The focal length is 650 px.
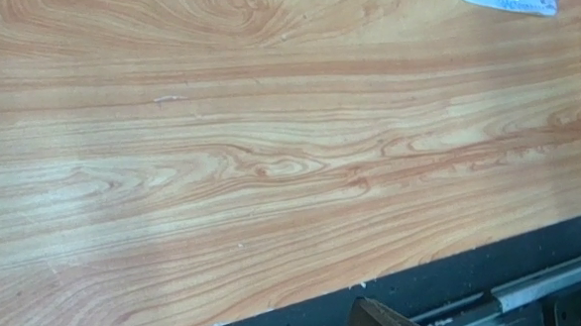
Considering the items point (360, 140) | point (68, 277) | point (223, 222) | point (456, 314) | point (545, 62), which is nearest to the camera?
point (68, 277)

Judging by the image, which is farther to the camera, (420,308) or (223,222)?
(420,308)

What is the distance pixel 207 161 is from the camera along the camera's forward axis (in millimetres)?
328

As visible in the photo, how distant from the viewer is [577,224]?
1.808 feet

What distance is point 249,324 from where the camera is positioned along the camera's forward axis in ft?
1.150

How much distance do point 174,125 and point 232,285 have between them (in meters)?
0.088

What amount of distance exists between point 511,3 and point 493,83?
0.061m

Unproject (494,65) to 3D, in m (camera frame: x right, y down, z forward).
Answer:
(0.136, -0.065, 0.485)

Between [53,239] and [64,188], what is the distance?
24mm

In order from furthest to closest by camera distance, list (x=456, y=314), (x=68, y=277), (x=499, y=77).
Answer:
(x=499, y=77)
(x=456, y=314)
(x=68, y=277)

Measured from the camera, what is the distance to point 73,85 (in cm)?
28.6

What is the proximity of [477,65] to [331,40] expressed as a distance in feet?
0.427

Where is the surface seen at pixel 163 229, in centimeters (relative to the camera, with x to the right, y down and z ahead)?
(-6.2, 3.2, 30.8)

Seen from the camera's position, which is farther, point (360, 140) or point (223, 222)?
point (360, 140)

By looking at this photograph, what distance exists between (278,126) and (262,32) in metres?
0.051

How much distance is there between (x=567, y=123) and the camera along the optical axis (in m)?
0.535

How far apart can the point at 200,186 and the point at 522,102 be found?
27.8cm

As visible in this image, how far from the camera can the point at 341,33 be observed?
395 mm

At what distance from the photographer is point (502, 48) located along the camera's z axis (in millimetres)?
491

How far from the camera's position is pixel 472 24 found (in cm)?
47.2

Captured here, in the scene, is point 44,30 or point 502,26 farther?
point 502,26

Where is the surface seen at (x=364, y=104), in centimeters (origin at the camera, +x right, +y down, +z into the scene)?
(4.1, -3.4, 40.2)

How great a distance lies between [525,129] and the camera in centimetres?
50.1
